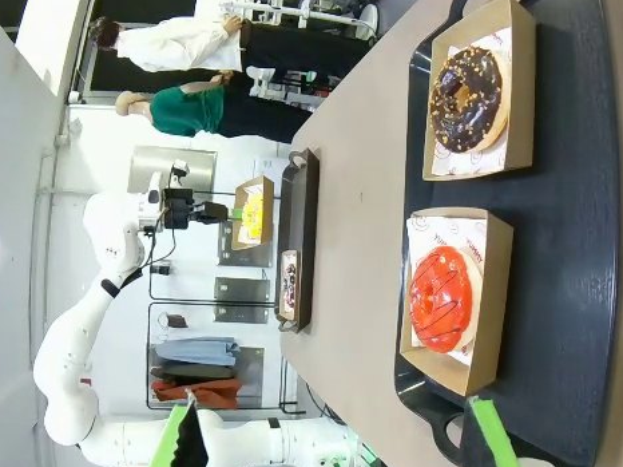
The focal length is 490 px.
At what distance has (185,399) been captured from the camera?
417.8cm

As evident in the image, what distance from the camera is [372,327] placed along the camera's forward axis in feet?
2.103

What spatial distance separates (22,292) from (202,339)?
5.622 ft

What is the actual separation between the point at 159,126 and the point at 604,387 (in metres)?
3.124

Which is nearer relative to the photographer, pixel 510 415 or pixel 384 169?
pixel 510 415

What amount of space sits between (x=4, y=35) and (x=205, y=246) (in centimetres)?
258.3

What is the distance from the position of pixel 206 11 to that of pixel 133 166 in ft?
6.188

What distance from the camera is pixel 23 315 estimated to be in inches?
142.46

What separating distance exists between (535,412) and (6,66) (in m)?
3.736

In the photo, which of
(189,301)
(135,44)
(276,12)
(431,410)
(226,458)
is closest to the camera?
(431,410)

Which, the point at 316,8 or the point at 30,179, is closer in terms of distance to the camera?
the point at 316,8

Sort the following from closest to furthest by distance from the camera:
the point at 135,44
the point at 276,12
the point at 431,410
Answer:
the point at 431,410 < the point at 135,44 < the point at 276,12

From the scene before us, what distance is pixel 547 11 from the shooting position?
0.322 meters

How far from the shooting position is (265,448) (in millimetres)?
1031

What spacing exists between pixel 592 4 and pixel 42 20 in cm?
474.6

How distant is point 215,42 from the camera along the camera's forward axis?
7.312ft

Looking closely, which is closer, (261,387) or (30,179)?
(30,179)

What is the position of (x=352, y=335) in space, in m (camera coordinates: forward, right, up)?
(0.719, 0.061, -0.153)

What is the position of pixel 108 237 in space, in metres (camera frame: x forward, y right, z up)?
(0.982, -0.434, -0.002)

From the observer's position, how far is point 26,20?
12.073ft

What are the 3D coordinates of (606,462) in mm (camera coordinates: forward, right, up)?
(236, 182, -137)

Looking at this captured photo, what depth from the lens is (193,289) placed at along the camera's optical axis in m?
4.402

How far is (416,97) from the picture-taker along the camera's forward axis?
50.7 centimetres
